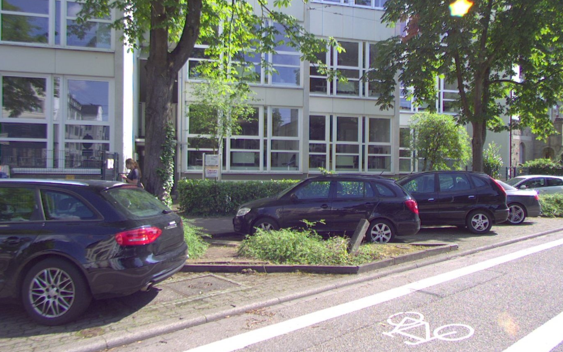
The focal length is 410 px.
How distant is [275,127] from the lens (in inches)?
881

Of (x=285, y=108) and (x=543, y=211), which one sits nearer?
(x=543, y=211)

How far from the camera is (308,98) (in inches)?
725

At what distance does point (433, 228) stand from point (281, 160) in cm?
1107

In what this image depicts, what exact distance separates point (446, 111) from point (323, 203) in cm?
2086

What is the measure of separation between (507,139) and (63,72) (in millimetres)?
29971

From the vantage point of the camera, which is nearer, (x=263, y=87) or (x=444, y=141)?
(x=263, y=87)

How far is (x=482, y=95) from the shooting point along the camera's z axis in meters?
15.6

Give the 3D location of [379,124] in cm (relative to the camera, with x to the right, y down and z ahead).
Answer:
(553, -281, 2301)

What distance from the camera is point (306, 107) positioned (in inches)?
723

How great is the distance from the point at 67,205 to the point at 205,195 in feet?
27.1

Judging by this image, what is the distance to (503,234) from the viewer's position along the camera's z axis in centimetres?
983

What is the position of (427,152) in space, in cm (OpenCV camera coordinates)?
(812, -124, 2279)

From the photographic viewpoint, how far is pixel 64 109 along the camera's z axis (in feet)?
48.0

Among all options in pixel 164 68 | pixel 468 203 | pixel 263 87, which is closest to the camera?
pixel 164 68

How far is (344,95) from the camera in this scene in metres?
20.7

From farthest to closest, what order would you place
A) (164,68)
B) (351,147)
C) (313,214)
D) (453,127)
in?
(351,147) > (453,127) > (313,214) > (164,68)

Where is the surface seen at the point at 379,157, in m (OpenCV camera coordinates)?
(5.50, -0.99, 22.95)

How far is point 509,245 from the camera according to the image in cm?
891

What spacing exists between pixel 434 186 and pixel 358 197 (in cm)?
321

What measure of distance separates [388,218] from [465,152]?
2072 cm

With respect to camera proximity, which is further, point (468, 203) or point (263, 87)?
point (263, 87)

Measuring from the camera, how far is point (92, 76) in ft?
41.8
